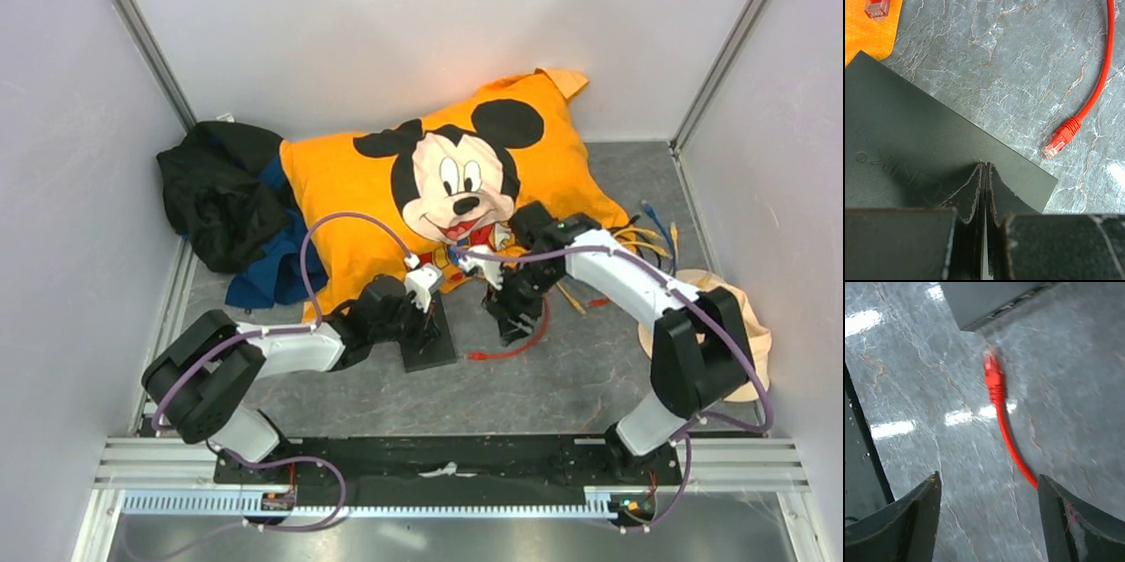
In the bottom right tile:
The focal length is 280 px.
Operator: If we only count the gripper's forward direction, how far is the plug at (x=993, y=377) from the fingertips?
Robot: 10 centimeters.
